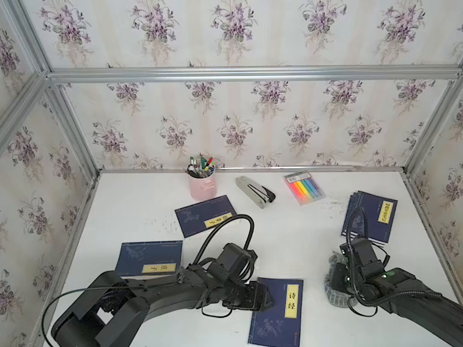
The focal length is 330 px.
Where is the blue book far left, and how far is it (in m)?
(139, 259), 0.984 m
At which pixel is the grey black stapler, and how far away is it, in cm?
(260, 198), 111.9 cm
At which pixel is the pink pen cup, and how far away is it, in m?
(203, 190), 1.081 m
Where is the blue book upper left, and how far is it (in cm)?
(196, 218), 108.6 cm
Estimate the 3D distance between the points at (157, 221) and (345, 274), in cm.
61.0
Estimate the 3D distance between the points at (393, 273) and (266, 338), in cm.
36.6
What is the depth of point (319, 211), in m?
1.13
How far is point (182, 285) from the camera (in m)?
0.59
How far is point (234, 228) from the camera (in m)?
1.07
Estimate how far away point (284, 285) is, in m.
0.93
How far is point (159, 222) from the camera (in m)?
1.09
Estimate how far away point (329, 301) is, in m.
0.90
